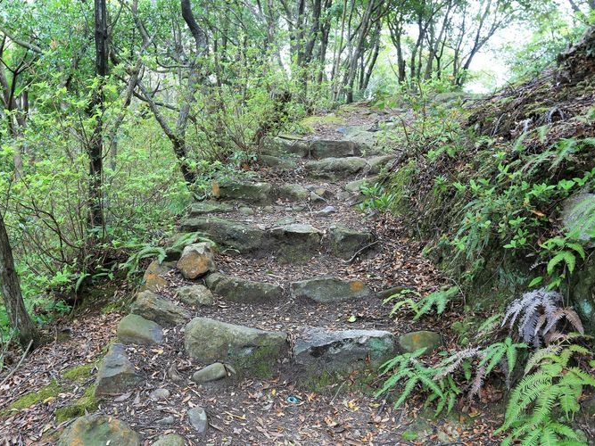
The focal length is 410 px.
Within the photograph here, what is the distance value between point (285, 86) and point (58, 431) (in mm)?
6652

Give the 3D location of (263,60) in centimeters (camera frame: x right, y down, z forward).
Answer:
(-60, -289, 730)

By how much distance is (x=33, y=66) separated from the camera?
8670 millimetres

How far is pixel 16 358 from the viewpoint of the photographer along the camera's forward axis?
3.93 m

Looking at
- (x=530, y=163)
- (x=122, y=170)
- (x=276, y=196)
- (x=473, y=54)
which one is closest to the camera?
(x=530, y=163)

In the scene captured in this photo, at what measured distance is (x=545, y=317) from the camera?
273 centimetres

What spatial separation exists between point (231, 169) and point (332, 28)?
43.4ft

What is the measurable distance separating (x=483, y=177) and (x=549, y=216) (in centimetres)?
109

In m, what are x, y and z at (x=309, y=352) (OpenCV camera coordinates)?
(0.10, 1.15, 3.64)

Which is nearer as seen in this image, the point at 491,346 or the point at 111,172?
the point at 491,346

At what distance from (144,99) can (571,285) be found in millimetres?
6927

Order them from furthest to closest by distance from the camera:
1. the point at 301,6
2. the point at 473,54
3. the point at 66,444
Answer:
1. the point at 473,54
2. the point at 301,6
3. the point at 66,444

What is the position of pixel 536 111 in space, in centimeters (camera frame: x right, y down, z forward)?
(254, -118, 436)

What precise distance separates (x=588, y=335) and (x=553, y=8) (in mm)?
19962

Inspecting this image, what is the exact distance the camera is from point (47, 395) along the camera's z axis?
324 centimetres

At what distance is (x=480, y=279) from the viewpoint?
3.66 metres

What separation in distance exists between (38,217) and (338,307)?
3389 mm

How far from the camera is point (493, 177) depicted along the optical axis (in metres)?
4.03

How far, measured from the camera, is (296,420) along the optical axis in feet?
10.5

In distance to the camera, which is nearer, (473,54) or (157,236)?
(157,236)

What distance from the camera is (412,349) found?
3556 millimetres

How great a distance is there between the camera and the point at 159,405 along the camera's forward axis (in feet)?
10.1

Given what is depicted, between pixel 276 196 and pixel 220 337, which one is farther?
pixel 276 196
